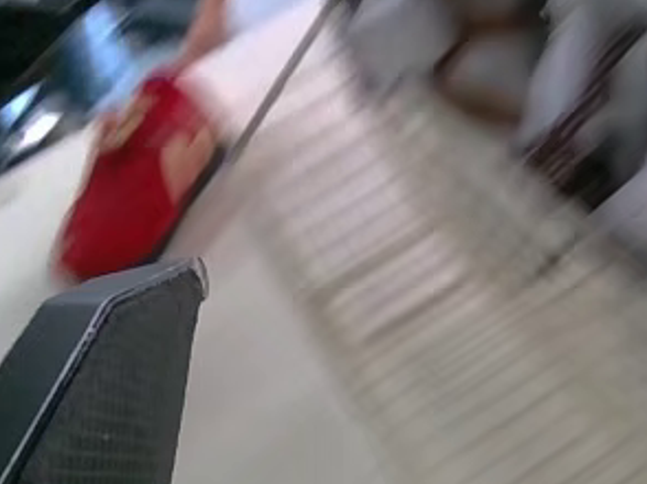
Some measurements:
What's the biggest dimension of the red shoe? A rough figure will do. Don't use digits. Fourteen centimetres
